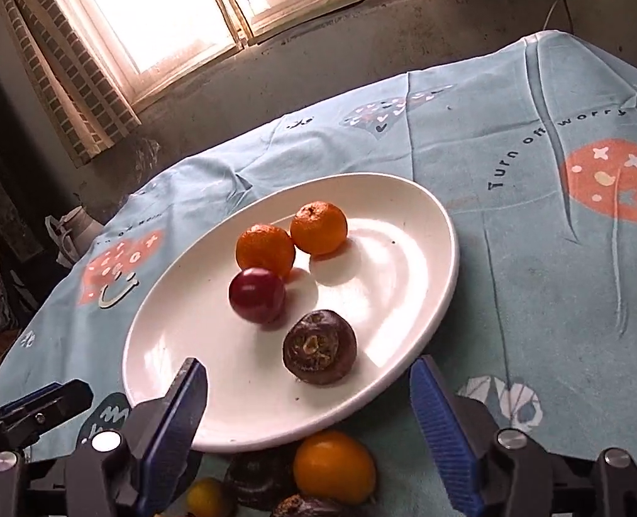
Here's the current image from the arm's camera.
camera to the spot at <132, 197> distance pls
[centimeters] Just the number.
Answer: 72.8
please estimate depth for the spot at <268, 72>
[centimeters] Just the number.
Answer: 106.4
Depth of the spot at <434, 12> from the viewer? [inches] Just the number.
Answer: 34.0
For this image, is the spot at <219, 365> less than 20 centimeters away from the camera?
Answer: No.
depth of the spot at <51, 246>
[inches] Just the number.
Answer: 55.2
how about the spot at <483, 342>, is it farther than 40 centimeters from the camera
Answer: No.
